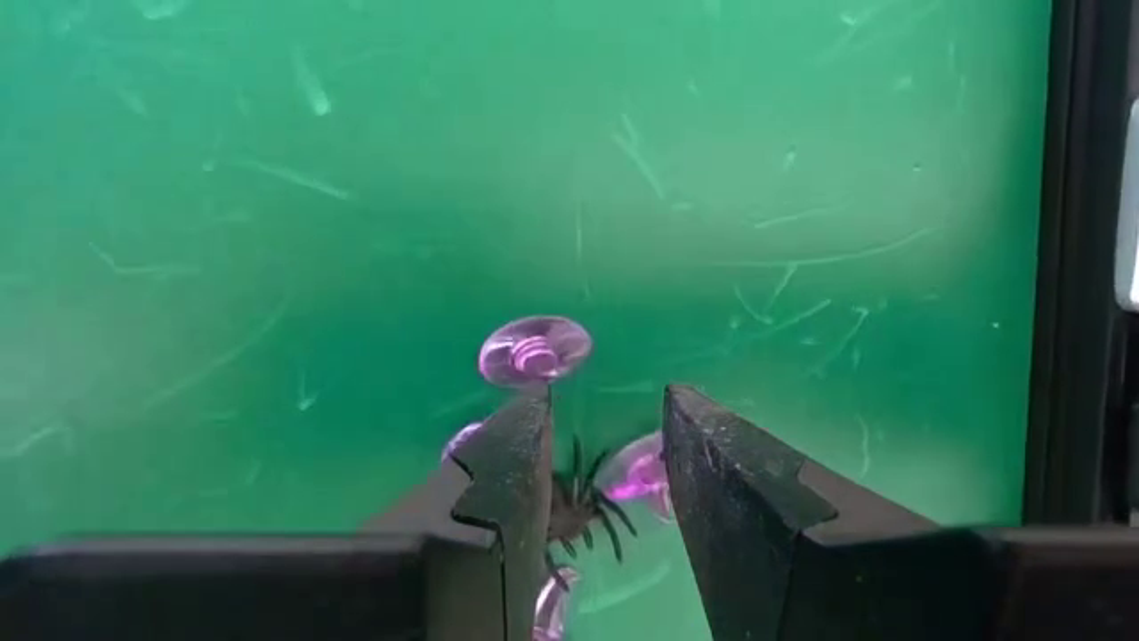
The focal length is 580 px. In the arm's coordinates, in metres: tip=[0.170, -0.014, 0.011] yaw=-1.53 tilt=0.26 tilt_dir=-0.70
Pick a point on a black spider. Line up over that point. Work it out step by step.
Black spider: pixel (582, 503)
Spot straight below the gripper: (594, 383)
Offset right in the image ≈ -0.003 m
Offset up in the image ≈ -0.028 m
Image right, in the arm's axes = (cos(yaw), sin(yaw)) = (cos(-1.53), sin(-1.53)) = (0.041, -0.999)
Image up, in the arm's axes = (-sin(yaw), cos(yaw)) = (0.999, 0.041)
Move = offset right × image right + offset up × image up = -0.003 × (0.041, -0.999) + (-0.028) × (0.999, 0.041) = (-0.028, 0.002) m
Target = tip + move = (0.170, -0.014) + (-0.028, 0.002) = (0.142, -0.012) m
Length of the move = √((-0.028)² + 0.002²) = 0.028 m
Lined up already (within 0.02 m)? 0.028 ≥ 0.02, so no
